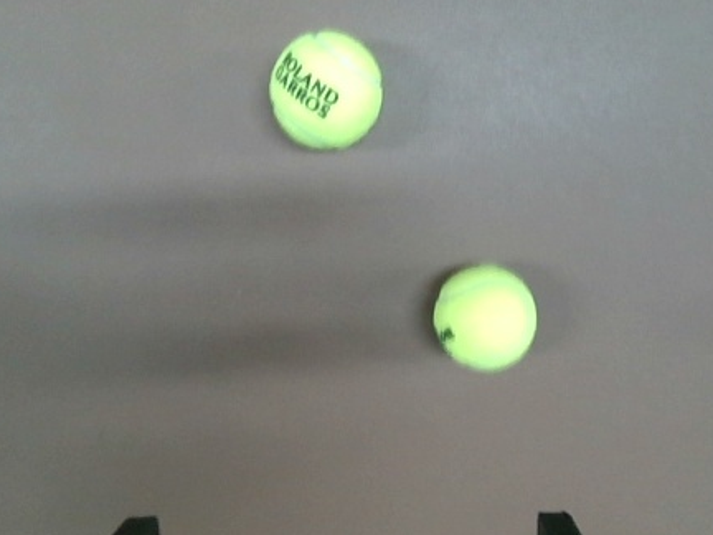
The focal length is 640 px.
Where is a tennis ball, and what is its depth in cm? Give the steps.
Location: (327, 93)
Edge pixels: (320, 32), (330, 147)
Apparent size = sqrt((330 - 320)^2 + (147 - 32)^2) = 115 px
Real size ≈ 6.5 cm
Distance from the camera = focal length * real size / apparent size = 640 * 6.5 / 115 = 36.2 cm
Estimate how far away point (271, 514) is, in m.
0.49
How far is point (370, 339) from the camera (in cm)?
45.9
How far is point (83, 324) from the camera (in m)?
0.45
